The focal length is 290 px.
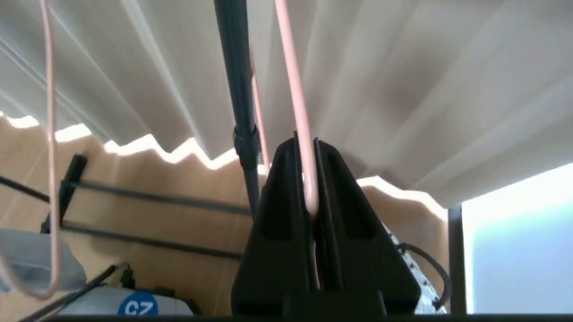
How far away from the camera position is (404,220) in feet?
3.612

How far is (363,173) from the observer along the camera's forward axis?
1.163m

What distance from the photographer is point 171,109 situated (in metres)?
0.869

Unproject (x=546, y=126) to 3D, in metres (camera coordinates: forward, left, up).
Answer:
(0.670, -0.611, 0.082)

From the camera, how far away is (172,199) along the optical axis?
1.048 m

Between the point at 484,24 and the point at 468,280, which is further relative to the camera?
the point at 468,280

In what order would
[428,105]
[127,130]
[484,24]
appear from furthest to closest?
[127,130], [428,105], [484,24]

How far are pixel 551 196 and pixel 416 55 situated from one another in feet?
1.688

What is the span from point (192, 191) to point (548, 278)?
3.488ft

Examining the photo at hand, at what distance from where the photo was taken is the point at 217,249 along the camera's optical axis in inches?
39.73

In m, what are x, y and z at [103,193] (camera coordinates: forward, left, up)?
(1.036, 0.642, -0.114)

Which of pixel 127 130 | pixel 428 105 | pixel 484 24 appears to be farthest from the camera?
pixel 127 130

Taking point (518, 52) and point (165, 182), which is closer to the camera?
point (518, 52)

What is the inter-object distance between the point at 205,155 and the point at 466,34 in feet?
2.880

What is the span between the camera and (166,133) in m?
0.971

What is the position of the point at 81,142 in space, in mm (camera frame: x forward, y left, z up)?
(1076, 747, 71)

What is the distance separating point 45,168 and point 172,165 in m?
0.459

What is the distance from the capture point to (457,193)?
997 millimetres

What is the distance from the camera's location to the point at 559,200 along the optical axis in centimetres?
70.2

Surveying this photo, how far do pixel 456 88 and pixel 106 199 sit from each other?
1138 millimetres

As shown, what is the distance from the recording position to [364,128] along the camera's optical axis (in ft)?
2.925

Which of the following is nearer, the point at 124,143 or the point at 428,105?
the point at 428,105

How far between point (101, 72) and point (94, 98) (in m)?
0.180
